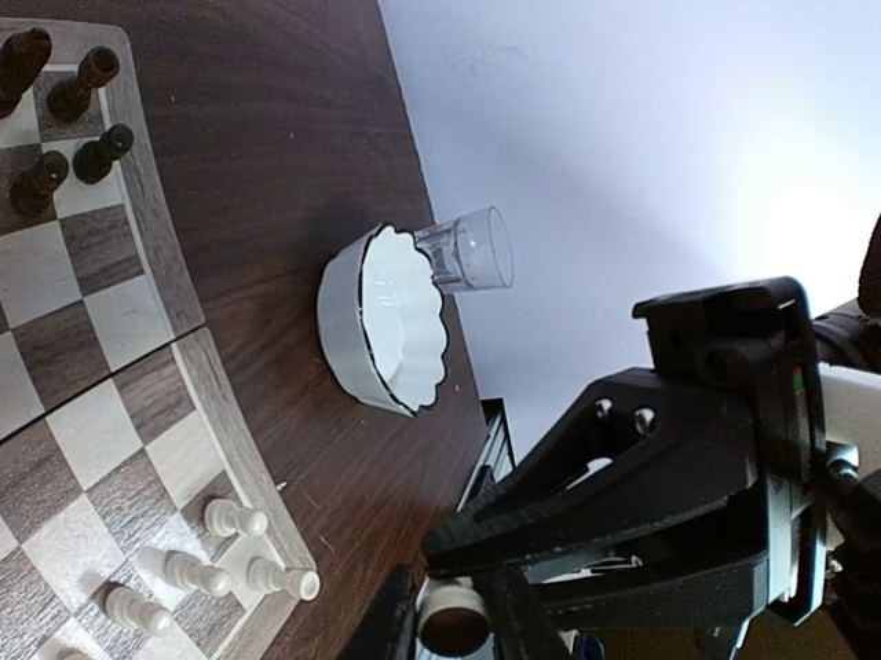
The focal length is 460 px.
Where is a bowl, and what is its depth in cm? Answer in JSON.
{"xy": [365, 351], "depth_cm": 27.3}
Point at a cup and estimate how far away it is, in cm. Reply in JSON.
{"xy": [468, 248], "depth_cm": 42.6}
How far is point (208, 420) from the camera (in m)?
0.175
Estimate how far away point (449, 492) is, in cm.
47.0
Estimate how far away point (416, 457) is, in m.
0.411
